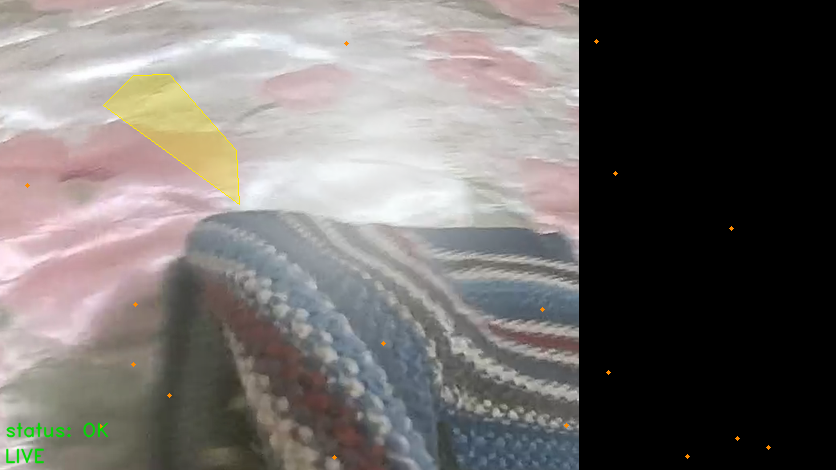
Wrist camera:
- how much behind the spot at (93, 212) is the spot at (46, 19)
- 13.4 centimeters.
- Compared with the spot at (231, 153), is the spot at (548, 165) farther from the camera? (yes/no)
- Yes.
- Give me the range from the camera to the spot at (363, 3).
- 54.5 centimeters.
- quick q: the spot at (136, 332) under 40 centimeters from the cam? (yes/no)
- Yes.
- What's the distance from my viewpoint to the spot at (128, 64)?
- 38.3 centimeters.
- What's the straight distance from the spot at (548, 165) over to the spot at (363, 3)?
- 29.0 centimeters.
